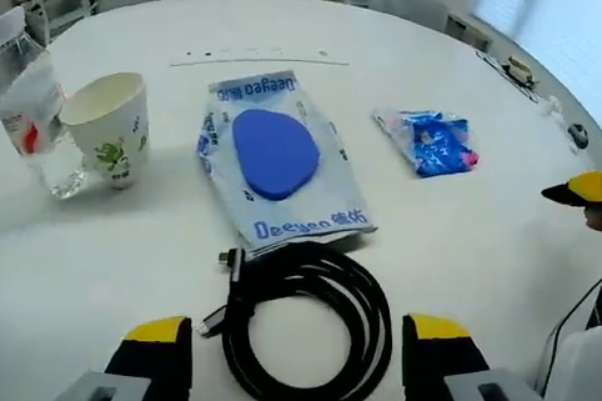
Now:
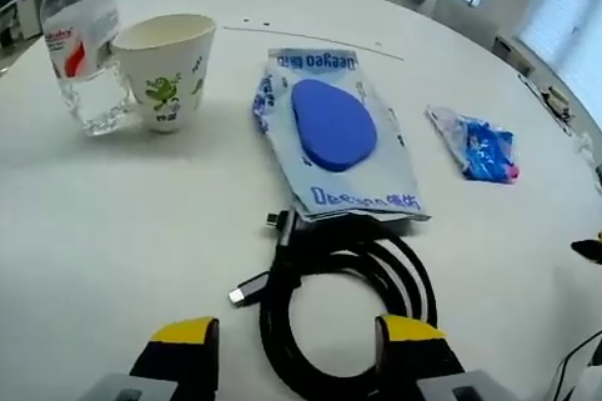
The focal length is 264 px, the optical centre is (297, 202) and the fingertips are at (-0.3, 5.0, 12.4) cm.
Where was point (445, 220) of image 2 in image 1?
[395, 227]
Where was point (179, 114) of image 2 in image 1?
[131, 170]
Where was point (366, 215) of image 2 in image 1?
[308, 241]
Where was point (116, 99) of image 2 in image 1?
[74, 163]
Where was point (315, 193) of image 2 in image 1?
[258, 228]
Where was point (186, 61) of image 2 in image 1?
[126, 124]
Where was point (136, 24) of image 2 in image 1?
[79, 90]
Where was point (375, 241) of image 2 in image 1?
[323, 261]
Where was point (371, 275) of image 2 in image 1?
[323, 294]
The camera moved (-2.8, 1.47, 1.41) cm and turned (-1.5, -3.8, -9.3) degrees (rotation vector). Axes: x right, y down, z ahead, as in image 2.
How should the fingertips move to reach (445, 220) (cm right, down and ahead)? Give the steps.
Match in image 1: (395, 227)
Lens distortion: too large to triangulate
Depth by eye ≈ 20.3 cm
Right of the camera ≈ 12.8 cm
Down from the camera ≈ 1.5 cm
Offset = (right, down, depth) − fingertips = (12.8, 1.5, 20.3) − (-0.3, 5.0, 12.4) = (13.1, -3.5, 7.9) cm
Between the fingers? no
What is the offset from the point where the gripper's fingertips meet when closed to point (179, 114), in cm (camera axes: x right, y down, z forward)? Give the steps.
Match in image 1: (131, 170)
Lens distortion: large, but it has little effect on this depth
Without the rotation = (131, 170) rotated by (1.5, 3.8, 9.3) degrees = (161, 140)
Disparity in y = 140 − 114 = 26 px
Pixels from centre = 140 − 202 = -62 px
Depth = (focal length × move down − pixels from centre × move ahead) ÷ disparity = (264 × 1.47 − (-62) × 1.41) ÷ 26 = (388.08 − (-87.42)) ÷ 26 = 475.5 ÷ 26 = 18.3 cm
Right of the camera ≈ -9.2 cm
Down from the camera ≈ -6.9 cm
Offset = (right, down, depth) − fingertips = (-9.2, -6.9, 18.3) − (-0.3, 5.0, 12.4) = (-8.9, -11.9, 5.9) cm
Between the fingers? no
